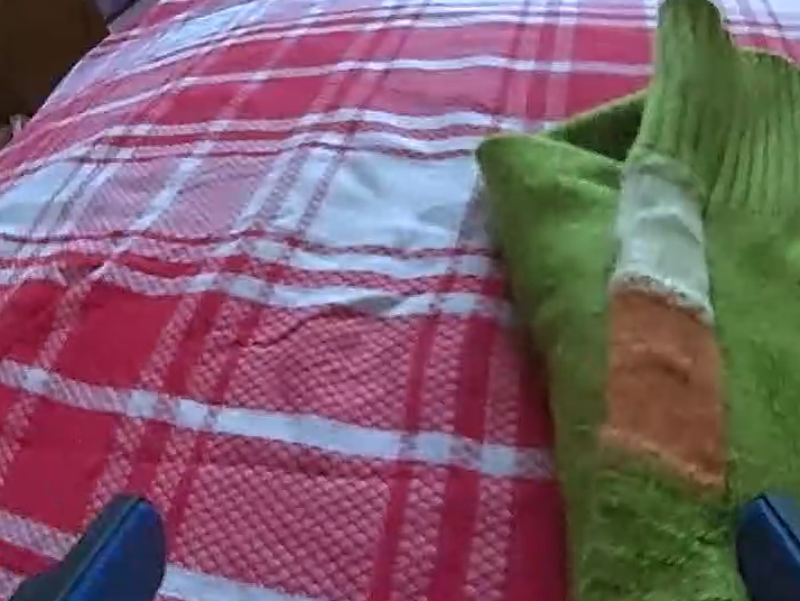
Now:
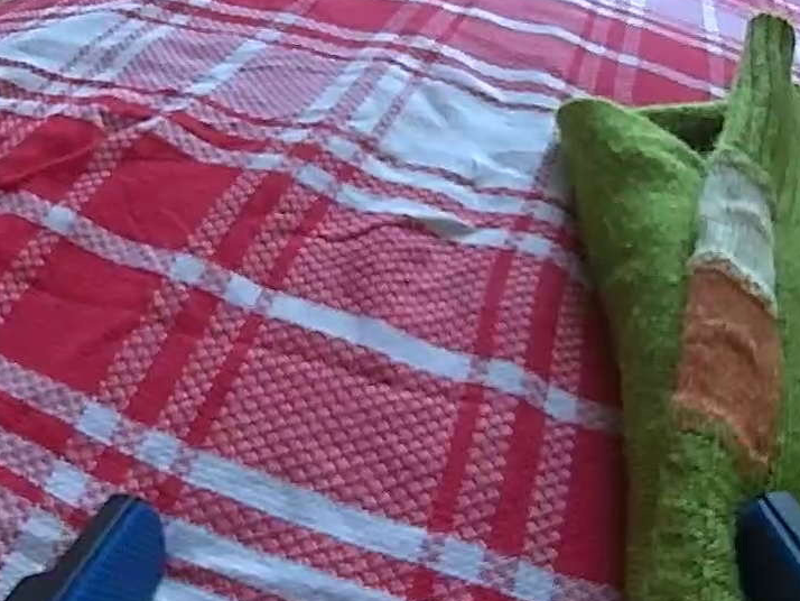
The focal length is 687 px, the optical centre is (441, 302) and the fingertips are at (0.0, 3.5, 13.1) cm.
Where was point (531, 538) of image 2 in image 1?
out of view
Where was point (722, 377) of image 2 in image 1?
[653, 404]
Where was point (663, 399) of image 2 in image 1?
[594, 439]
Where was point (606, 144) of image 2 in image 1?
[523, 180]
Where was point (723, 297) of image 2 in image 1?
[646, 318]
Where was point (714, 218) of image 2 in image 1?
[630, 233]
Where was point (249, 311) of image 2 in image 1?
[198, 430]
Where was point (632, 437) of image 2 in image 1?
[567, 482]
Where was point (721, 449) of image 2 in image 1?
[656, 488]
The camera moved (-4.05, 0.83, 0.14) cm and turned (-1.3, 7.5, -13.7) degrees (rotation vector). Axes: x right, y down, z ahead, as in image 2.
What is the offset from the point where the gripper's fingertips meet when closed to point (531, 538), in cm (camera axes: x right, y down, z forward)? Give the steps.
Same point in image 1: out of view, so can't triangulate
Depth by eye: about 11.8 cm
Right of the camera: about 1.6 cm
Down from the camera: about 4.3 cm
Offset = (right, down, depth) - fingertips = (1.6, 4.3, 11.8) - (0.0, 3.5, 13.1) = (1.6, 0.8, -1.3) cm
Would closing now pinch that exact spot? yes
